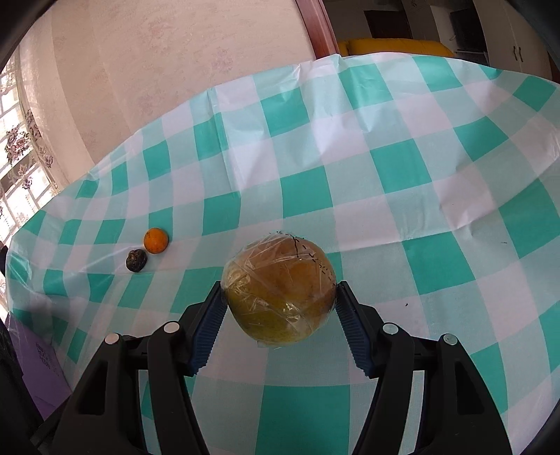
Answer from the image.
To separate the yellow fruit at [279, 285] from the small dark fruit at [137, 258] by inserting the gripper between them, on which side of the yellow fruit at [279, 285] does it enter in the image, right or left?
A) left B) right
A) left
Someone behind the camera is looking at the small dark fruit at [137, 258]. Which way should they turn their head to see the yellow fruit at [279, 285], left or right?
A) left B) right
B) right
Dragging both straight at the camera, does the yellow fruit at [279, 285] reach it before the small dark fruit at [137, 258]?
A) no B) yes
B) yes
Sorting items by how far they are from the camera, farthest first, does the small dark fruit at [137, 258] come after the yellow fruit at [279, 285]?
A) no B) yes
A) no
